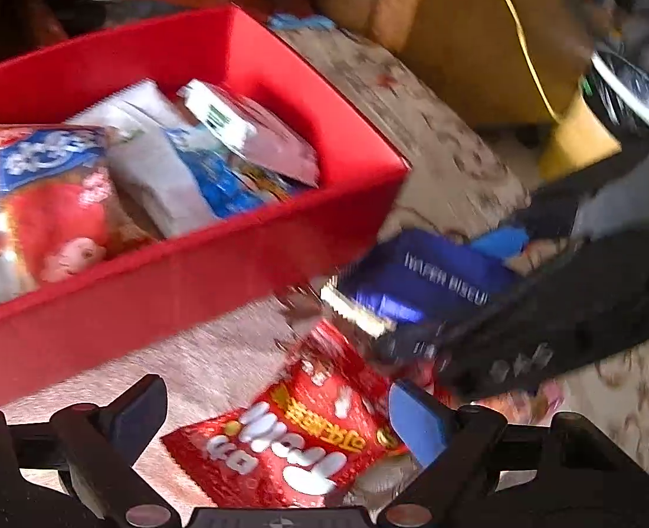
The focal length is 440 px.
Identify whichever of the spot at (166, 5) and the spot at (286, 447) lies farther from the camera.

the spot at (166, 5)

What's the distance from my viewpoint to the spot at (194, 280)? (Unit: inches)

around 6.6 inches

I want to know how far the spot at (558, 228) is from the camera. (Unit: inches)

around 7.6 inches

Is the spot at (412, 357) nearer the camera than the spot at (225, 47) is? (Y/N)

Y

